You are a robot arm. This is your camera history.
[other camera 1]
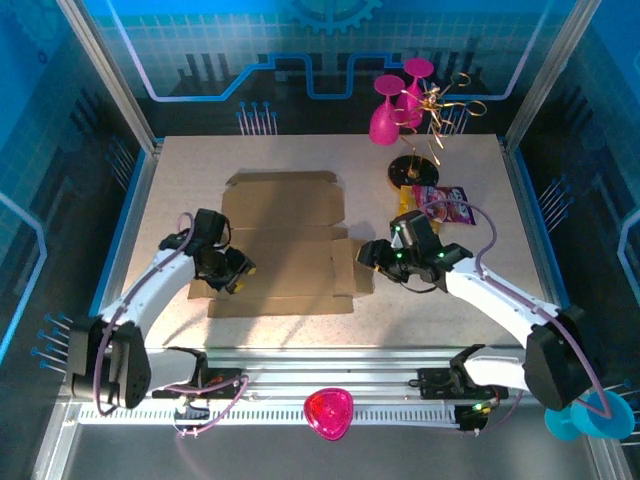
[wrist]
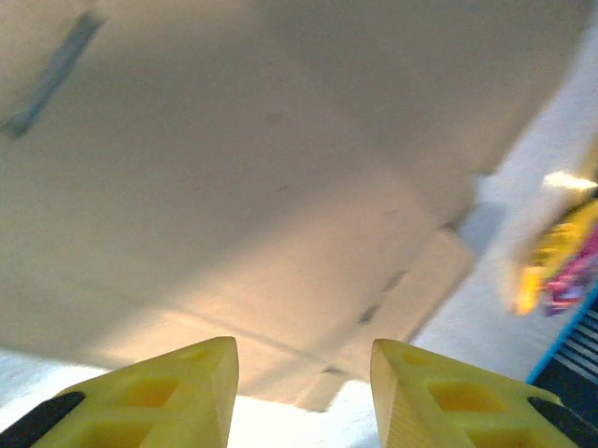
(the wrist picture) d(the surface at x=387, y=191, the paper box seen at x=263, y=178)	11 cm
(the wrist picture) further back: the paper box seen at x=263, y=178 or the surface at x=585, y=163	The surface at x=585, y=163
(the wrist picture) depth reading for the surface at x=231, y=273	23 cm
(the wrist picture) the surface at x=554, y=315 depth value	61 cm
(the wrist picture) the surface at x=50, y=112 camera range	15 cm
